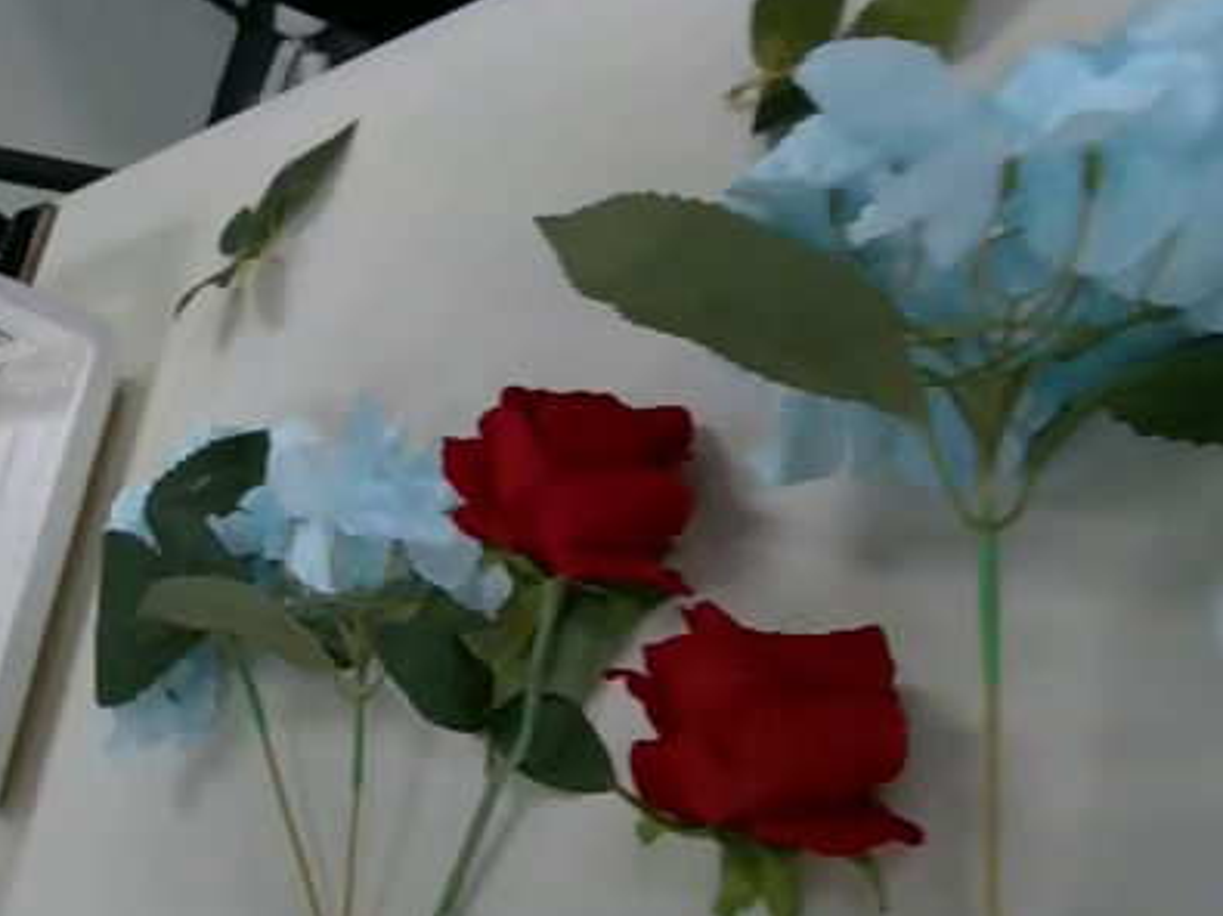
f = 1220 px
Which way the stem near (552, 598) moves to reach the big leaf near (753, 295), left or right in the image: right.
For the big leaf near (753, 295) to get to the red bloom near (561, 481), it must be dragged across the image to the left.
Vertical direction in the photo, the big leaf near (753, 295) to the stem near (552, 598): down.
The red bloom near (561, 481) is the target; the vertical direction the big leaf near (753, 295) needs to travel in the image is down.
